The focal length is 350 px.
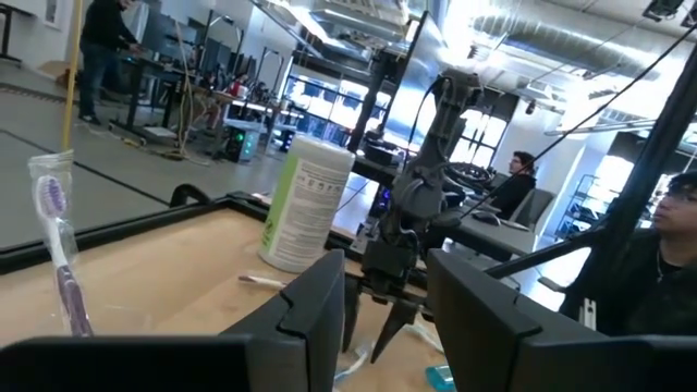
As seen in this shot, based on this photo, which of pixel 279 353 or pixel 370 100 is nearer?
pixel 279 353

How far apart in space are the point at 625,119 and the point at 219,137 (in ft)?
16.468

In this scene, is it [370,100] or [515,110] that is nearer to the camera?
[370,100]

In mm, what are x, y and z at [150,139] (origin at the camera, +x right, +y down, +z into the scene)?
(-2308, -687, 4038)

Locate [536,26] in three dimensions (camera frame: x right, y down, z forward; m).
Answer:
(2.010, -1.879, 3.800)

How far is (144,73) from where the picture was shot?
3872 millimetres

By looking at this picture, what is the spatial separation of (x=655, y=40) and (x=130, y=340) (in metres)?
4.890

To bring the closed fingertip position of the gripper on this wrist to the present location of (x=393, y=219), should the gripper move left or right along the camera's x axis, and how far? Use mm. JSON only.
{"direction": "right", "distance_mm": 40}

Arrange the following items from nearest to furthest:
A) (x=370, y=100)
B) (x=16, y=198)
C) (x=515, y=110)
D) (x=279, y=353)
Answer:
(x=279, y=353)
(x=370, y=100)
(x=16, y=198)
(x=515, y=110)

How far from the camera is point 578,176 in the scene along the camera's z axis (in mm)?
4334

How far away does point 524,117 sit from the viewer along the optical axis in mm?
4686

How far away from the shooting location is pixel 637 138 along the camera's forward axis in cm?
414.0

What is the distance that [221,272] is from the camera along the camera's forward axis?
0.501m

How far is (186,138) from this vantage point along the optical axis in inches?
172.41

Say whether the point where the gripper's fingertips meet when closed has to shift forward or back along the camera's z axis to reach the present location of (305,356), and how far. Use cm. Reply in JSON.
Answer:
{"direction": "back", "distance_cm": 5.1}

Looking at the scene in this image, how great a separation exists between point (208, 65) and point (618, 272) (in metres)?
4.794

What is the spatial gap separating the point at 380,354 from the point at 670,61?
14.766ft

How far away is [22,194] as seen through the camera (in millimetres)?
2158

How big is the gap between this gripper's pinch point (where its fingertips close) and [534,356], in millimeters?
59

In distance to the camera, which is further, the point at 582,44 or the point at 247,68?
the point at 247,68

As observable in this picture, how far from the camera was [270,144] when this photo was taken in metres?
5.370

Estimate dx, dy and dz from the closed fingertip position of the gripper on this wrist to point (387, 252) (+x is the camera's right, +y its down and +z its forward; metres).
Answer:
(0.031, 0.042, 0.300)

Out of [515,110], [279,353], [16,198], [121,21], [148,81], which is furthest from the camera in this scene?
[515,110]

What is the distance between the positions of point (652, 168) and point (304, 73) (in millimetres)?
5100

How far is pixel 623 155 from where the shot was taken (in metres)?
4.169

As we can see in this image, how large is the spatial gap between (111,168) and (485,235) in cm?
316.5

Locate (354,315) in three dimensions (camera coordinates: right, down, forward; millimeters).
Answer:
(4, 143, 436)
